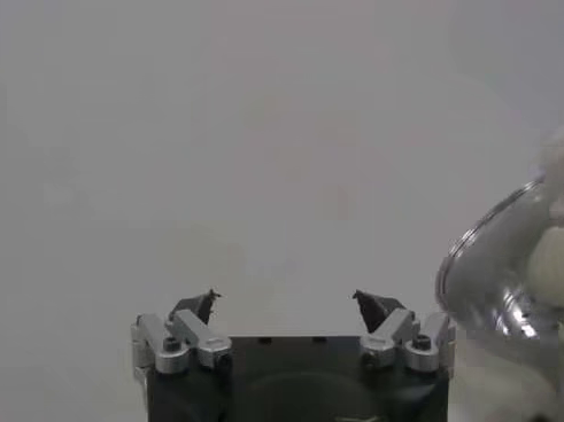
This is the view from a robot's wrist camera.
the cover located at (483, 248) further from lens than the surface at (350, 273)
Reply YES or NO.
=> NO.
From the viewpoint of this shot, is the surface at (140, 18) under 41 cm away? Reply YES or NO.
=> NO.
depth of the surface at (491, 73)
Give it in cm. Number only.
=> 59.7
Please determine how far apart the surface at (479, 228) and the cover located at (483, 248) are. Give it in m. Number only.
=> 0.024
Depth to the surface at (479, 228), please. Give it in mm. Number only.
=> 363
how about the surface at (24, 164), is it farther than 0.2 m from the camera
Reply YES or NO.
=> YES.
